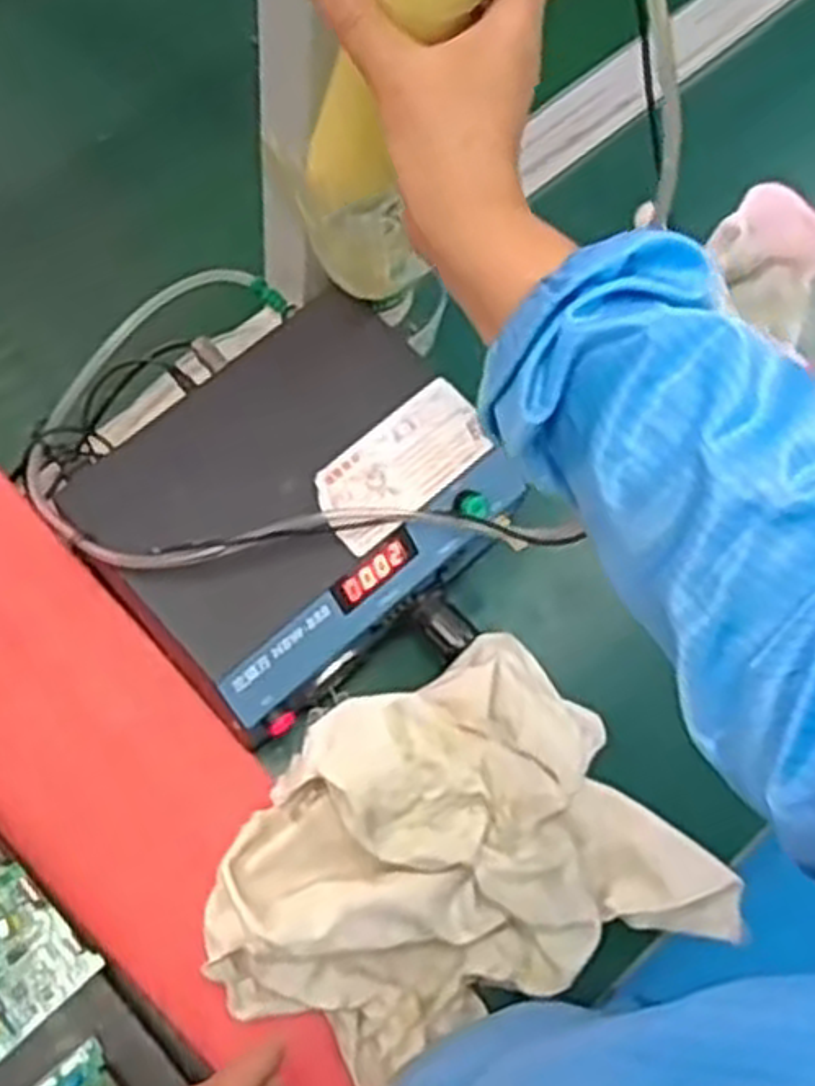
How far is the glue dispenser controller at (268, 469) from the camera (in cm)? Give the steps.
Edge pixels: (123, 604), (442, 378)
Actual size ≈ 21.9 cm
Size in the image = √((442 − 123)² + (604 − 378)²) = 391 px
Focal length ≈ 1120 px
Distance = focal length × actual size / size in the image = 1120 × 21.9 / 391 = 62.7 cm
